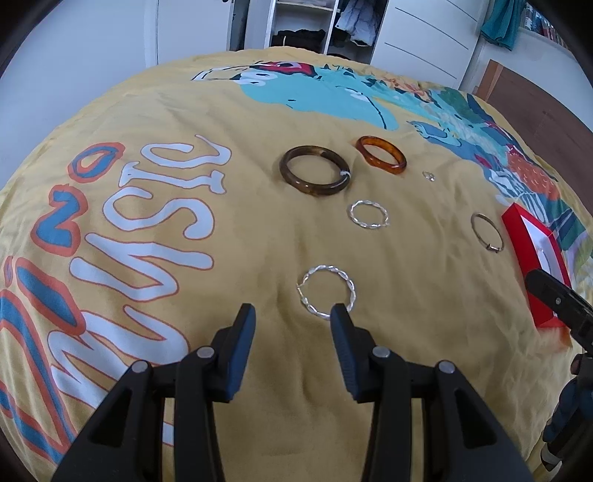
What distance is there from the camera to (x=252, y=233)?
16.9cm

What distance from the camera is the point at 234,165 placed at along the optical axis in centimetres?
21.1

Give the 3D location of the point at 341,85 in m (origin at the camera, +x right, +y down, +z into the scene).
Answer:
(0.126, -0.428, 0.470)

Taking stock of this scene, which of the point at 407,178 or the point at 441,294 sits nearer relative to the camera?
the point at 441,294

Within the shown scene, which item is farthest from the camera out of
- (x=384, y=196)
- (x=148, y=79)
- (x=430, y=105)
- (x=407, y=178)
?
(x=430, y=105)

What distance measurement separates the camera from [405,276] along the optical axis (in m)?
0.172

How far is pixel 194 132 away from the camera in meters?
0.233

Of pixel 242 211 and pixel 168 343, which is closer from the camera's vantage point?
pixel 168 343

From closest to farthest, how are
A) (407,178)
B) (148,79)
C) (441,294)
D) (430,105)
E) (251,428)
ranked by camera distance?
(251,428) → (441,294) → (407,178) → (148,79) → (430,105)

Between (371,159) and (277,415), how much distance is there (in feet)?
0.899

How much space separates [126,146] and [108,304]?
216mm

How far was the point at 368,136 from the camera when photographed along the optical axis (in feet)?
0.931

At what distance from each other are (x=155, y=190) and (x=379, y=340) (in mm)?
219

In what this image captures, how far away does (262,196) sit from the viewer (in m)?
0.193

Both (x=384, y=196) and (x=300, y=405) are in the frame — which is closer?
(x=300, y=405)

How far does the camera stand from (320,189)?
213mm

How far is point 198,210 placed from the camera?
0.561ft

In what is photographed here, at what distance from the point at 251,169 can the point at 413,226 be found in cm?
17.3

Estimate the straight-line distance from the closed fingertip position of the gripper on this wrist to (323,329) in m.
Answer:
0.026

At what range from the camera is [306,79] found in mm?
445

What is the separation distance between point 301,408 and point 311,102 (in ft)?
1.409

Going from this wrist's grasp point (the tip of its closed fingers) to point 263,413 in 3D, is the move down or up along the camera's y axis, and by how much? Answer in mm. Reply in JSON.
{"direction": "down", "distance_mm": 53}

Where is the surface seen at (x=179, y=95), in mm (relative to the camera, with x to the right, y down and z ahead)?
(-209, -283, 307)

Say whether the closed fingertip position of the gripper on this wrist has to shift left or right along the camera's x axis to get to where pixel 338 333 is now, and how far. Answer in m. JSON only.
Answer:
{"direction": "right", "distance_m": 0.021}

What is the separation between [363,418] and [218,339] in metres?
0.095

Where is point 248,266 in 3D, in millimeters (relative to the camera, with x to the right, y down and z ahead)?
(-31, 12, 153)

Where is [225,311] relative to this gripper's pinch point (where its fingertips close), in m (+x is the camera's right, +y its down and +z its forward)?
(-0.041, 0.003, 0.000)
